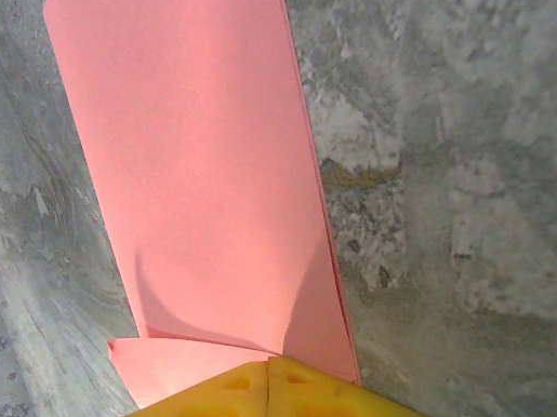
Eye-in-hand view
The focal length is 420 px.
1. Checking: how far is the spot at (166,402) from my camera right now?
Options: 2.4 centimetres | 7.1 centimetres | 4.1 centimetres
7.1 centimetres
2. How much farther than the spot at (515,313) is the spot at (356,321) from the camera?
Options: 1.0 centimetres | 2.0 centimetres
2.0 centimetres
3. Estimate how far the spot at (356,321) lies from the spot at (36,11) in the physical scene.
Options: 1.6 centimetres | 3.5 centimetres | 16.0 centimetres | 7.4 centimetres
16.0 centimetres
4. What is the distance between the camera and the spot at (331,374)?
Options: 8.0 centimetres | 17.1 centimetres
8.0 centimetres
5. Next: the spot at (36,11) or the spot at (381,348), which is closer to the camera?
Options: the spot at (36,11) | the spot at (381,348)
the spot at (381,348)
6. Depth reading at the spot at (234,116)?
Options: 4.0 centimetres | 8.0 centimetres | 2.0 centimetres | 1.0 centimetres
8.0 centimetres
